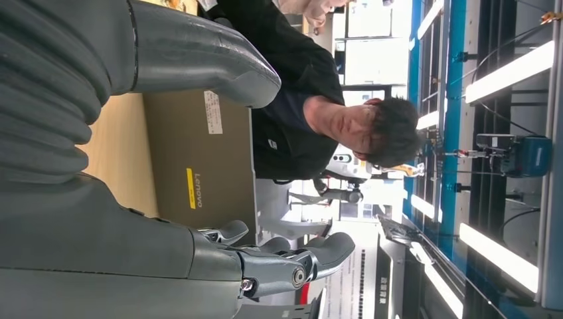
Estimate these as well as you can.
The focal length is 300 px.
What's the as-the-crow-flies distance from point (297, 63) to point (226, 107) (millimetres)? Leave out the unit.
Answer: 440
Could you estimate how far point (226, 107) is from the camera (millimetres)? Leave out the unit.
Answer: 503
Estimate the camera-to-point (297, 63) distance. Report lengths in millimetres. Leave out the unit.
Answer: 871
